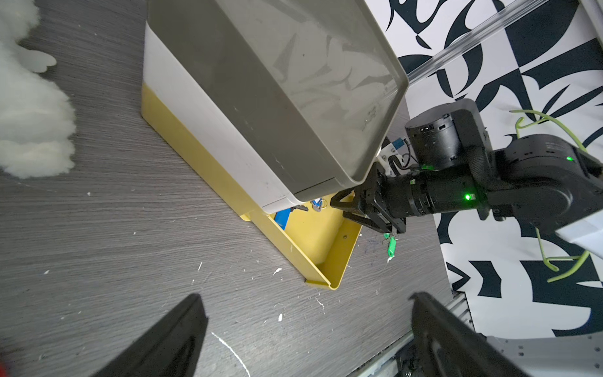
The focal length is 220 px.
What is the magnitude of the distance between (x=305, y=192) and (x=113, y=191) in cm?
21.9

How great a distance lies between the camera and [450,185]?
249 mm

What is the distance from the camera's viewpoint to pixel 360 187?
1.061 ft

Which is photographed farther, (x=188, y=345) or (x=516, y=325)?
(x=516, y=325)

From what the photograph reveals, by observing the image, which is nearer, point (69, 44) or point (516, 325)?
point (69, 44)

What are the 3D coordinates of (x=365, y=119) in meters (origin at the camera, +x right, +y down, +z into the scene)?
(0.061, -0.061, 0.205)

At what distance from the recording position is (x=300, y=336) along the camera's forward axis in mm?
345

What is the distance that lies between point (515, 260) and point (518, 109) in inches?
15.95

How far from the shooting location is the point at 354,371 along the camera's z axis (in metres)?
0.40

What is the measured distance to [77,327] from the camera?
212 millimetres

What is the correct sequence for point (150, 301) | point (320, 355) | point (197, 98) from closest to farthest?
1. point (197, 98)
2. point (150, 301)
3. point (320, 355)

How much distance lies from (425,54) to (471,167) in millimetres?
722

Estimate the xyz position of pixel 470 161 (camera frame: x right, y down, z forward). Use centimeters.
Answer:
(17.5, -2.6, 22.3)

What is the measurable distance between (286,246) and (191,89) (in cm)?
21.9

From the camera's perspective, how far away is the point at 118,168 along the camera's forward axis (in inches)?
10.04

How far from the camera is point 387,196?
0.30m

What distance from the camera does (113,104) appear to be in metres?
0.27

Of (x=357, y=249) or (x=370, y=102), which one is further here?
(x=357, y=249)

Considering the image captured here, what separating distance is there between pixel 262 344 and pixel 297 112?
0.985 ft

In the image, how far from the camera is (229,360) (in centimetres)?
28.0

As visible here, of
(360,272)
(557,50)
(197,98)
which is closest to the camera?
(197,98)

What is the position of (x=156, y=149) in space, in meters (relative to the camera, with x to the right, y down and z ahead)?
(-0.185, -0.047, 0.282)

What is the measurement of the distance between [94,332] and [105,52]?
0.965 feet
